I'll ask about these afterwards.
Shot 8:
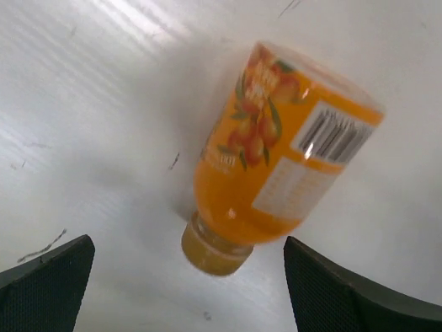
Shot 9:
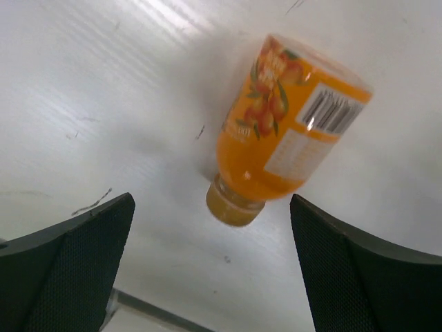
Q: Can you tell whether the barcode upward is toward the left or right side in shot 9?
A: right
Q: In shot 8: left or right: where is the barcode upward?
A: right
